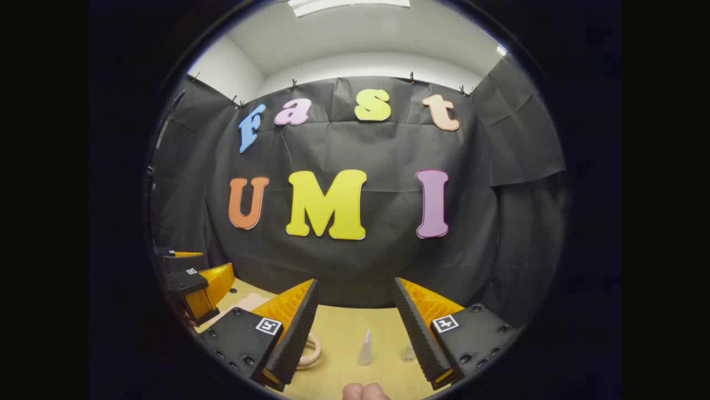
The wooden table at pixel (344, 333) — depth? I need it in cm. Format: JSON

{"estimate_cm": 56.1}

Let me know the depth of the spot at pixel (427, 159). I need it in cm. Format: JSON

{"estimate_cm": 72.3}

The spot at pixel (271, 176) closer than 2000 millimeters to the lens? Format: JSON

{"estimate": true}

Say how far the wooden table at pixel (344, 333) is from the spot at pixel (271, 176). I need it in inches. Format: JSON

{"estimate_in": 35.1}

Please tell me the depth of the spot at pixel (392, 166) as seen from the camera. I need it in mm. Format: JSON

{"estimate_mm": 740}

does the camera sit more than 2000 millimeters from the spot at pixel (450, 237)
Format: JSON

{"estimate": false}

